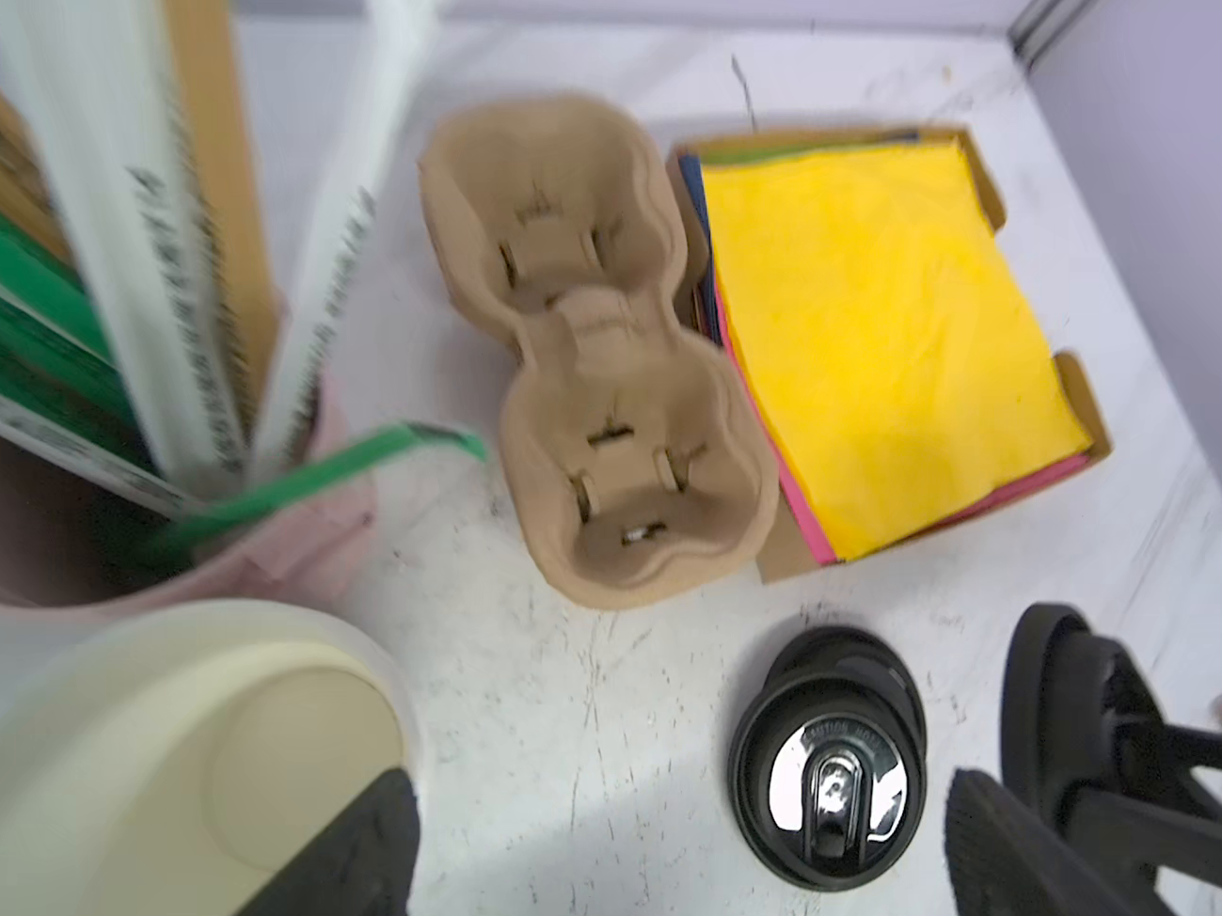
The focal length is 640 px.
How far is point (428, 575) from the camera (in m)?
0.27
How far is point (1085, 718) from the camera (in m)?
0.17
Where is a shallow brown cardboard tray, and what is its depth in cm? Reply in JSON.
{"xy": [786, 560], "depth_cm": 29.1}
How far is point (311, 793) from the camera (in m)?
0.22
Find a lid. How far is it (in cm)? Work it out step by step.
Location: (831, 740)
Edges: (730, 756), (923, 760)
Apparent size = sqrt((923 - 730)^2 + (760 - 756)^2) = 193 px
True size: about 8.6 cm
Depth = focal length * true size / apparent size = 640 * 8.6 / 193 = 28.5 cm
